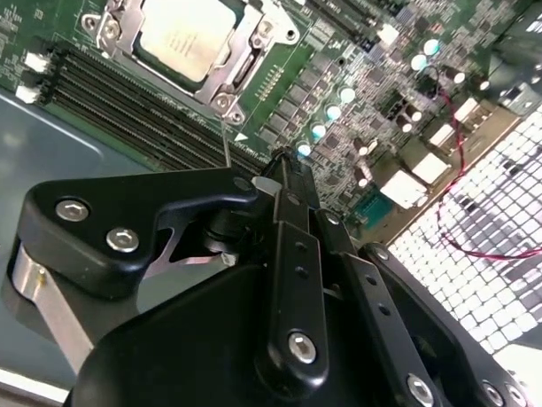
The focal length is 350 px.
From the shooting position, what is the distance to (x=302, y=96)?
0.202 m

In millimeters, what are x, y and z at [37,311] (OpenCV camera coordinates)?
(-55, 26, 82)

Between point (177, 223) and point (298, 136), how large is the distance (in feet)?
0.458

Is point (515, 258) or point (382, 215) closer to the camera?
point (515, 258)

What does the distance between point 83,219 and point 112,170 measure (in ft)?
0.509

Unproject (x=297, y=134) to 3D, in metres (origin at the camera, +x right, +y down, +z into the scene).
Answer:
(0.016, -0.043, 0.221)

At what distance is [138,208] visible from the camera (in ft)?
0.276

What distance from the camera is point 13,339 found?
0.365 ft

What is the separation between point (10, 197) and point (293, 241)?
14.2cm

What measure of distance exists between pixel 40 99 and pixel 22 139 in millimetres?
26

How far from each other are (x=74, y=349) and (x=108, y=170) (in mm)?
164

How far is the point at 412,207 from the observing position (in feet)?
0.704

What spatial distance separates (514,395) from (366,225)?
0.538 ft

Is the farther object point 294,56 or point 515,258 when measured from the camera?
point 294,56

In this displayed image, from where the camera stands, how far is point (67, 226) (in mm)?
70

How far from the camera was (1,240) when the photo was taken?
0.463ft

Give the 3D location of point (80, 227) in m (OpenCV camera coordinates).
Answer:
(-0.039, 0.005, 0.071)

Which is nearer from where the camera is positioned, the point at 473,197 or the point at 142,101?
the point at 473,197

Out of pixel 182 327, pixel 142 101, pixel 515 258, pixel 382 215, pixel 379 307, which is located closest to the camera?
pixel 182 327

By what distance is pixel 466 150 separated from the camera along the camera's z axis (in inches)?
7.82

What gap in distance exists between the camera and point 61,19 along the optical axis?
7.38 inches

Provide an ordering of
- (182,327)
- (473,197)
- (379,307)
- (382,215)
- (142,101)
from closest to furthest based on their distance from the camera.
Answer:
(182,327)
(379,307)
(473,197)
(142,101)
(382,215)

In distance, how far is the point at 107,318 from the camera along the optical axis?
2.74 inches
